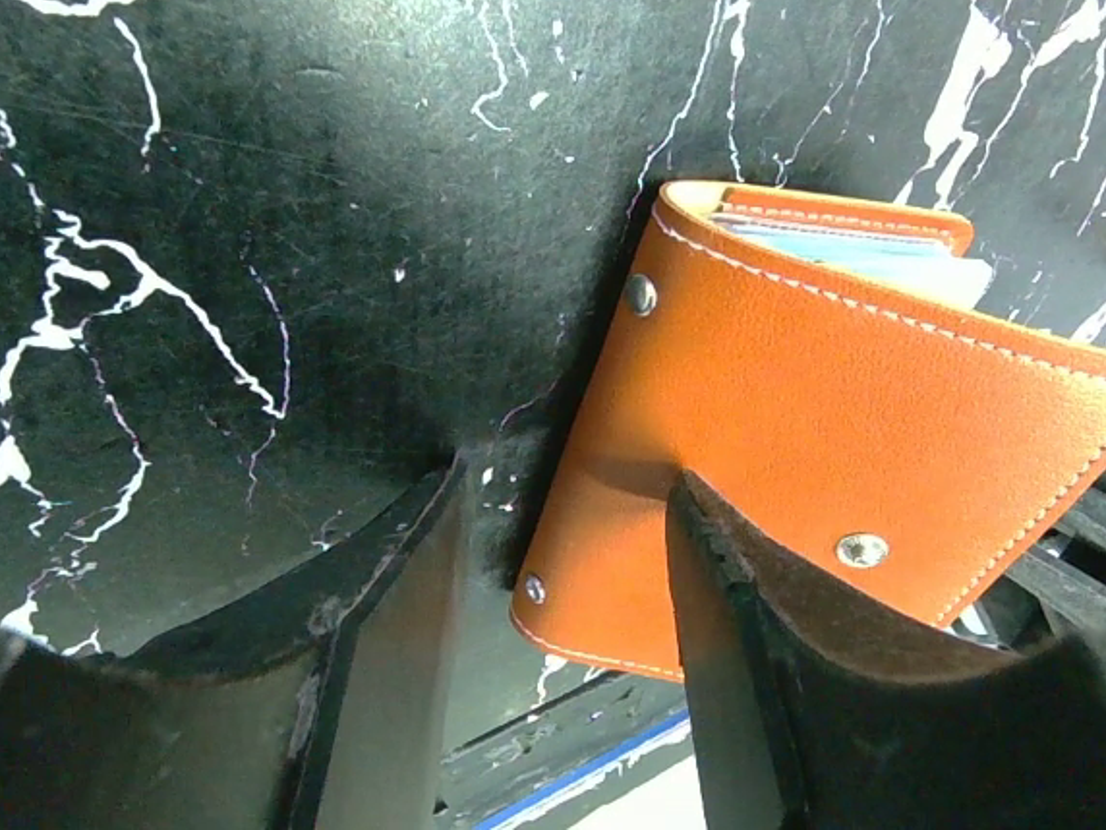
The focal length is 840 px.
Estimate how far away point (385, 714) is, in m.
0.089
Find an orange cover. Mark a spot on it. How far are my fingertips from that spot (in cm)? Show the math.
Where the fingertips would meet: pixel (559, 473), depth ≈ 14.9 cm
Orange cover: pixel (898, 418), depth ≈ 13.2 cm
Ahead = object depth − fingertip depth = 13.2 − 14.9 = -1.7 cm
Right of the fingertips ≈ 5.4 cm
Down from the fingertips ≈ -1.1 cm
Distance = √(ahead² + right² + down²) = √((-1.7)² + 5.4² + (-1.1)²) = 5.8 cm
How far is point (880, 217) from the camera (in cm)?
14.5
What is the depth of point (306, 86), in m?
0.090
